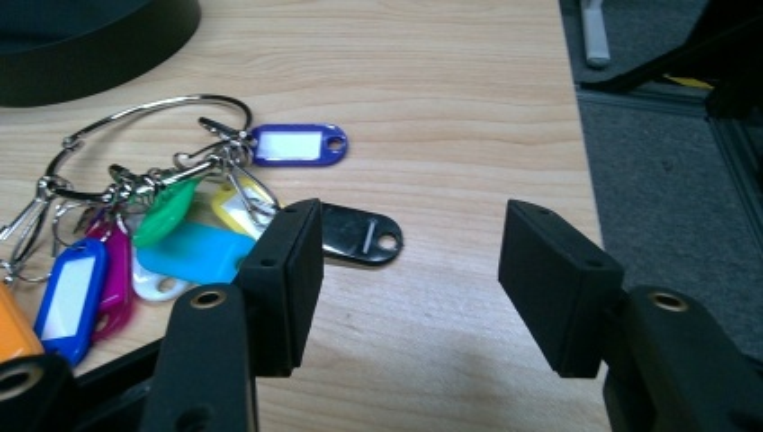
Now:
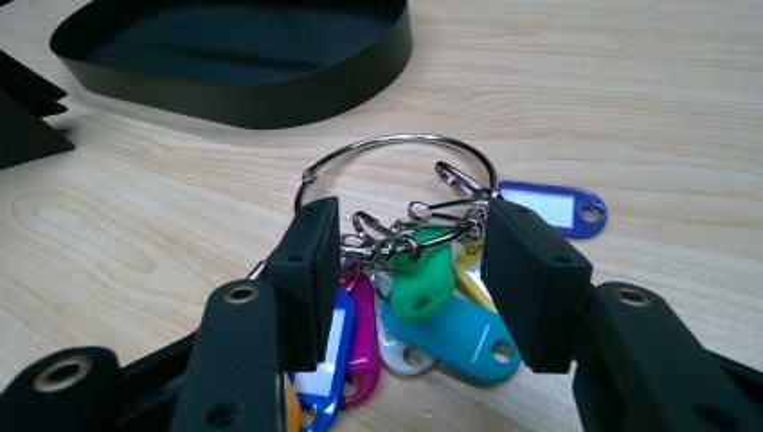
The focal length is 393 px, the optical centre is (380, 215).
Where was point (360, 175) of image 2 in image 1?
[135, 139]
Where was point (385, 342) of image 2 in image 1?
[141, 279]
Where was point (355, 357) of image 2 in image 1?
[106, 296]
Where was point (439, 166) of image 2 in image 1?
[201, 121]
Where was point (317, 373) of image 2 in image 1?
[62, 317]
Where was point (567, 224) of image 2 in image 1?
[315, 154]
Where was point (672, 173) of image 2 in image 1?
[405, 106]
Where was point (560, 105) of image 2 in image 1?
[327, 60]
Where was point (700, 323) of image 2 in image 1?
[407, 214]
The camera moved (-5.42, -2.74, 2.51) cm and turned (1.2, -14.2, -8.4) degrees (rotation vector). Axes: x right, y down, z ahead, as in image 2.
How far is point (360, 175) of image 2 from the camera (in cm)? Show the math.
In image 1: (135, 139)
Lens distortion: small
With the camera's turn undone = (135, 139) rotated by (-1.2, 14.2, 8.4) degrees = (266, 131)
Parallax in x = 266 - 360 = -94 px
Pixels from centre = 266 - 380 = -114 px
Depth = (focal length · move right - pixels from centre · move ahead) / parallax = (393 · (-5.42) - (-114) · 2.51) / (-94) = (-2130.06 - (-286.14)) / (-94) = -1843.92 / (-94) = 19.6 cm
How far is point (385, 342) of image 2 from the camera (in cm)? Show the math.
In image 1: (141, 279)
Lens distortion: small
With the camera's turn undone = (141, 279) rotated by (-1.2, 14.2, 8.4) degrees = (252, 255)
Parallax in x = 252 - 385 = -133 px
Pixels from centre = 252 - 380 = -128 px
Depth = (focal length · move right - pixels from centre · move ahead) / parallax = (393 · (-5.42) - (-128) · 2.51) / (-133) = (-2130.06 - (-321.28)) / (-133) = -1808.78 / (-133) = 13.6 cm
